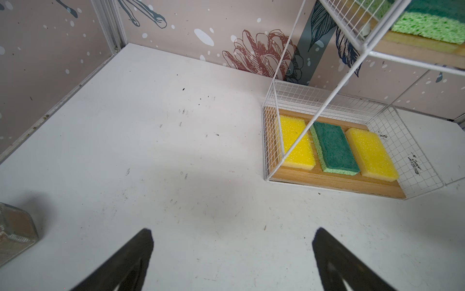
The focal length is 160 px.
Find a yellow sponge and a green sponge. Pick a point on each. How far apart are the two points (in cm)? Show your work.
Yellow sponge: pixel (376, 167), depth ≈ 34.0 cm
Green sponge: pixel (338, 162), depth ≈ 33.0 cm
Offset in the image plane ≈ 8.8 cm
Depth offset = 34.0 - 33.0 = 1.0 cm
Total distance = √(offset in the image plane² + depth offset²) = √(8.8² + 1.0²) = 8.9 cm
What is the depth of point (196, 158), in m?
0.321
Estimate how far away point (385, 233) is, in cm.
29.8
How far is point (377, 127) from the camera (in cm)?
47.6
